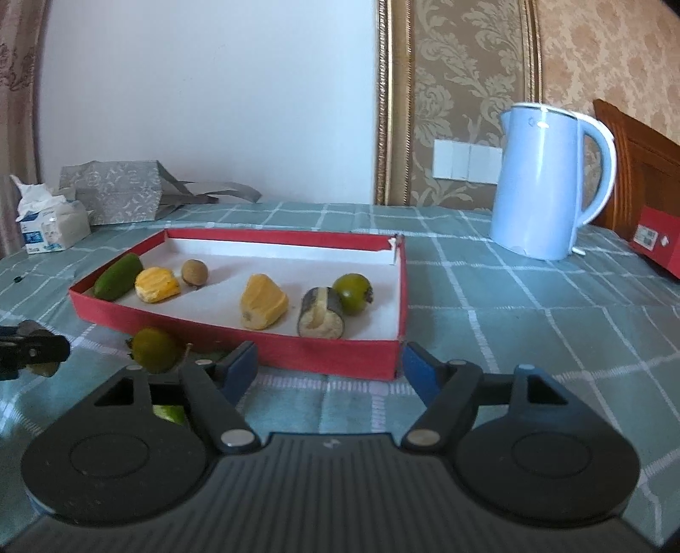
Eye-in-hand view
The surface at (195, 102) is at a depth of 715 mm.
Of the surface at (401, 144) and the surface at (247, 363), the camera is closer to the surface at (247, 363).
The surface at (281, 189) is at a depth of 804 mm.
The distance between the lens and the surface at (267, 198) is 814 mm.
